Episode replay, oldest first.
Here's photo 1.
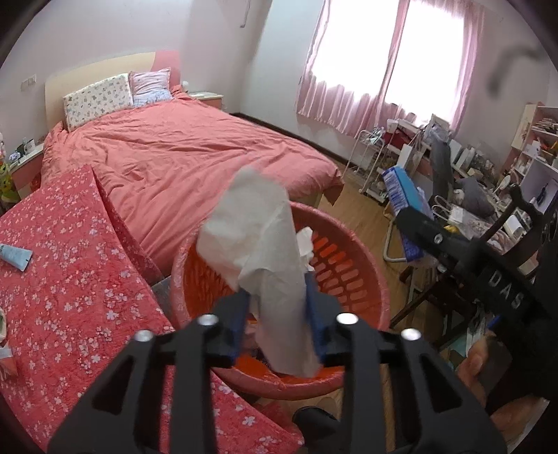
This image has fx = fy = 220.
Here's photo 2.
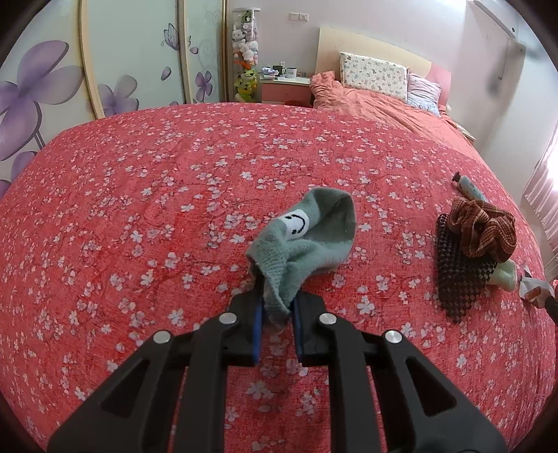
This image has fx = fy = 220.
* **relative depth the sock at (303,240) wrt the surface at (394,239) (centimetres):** -4.6
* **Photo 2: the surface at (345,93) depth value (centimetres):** 122.9
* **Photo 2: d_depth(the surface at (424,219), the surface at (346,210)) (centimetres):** 4.1
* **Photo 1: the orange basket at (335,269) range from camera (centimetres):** 34.0
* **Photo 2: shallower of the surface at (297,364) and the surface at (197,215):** surface at (297,364)
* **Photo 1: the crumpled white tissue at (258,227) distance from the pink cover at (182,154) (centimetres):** 93.7
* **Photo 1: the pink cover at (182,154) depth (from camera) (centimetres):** 87.1
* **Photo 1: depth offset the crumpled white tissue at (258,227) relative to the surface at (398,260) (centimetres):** -109.7
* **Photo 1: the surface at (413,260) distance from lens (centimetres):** 11.1
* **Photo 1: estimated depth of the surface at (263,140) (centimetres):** 110.1
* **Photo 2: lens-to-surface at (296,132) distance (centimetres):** 25.4
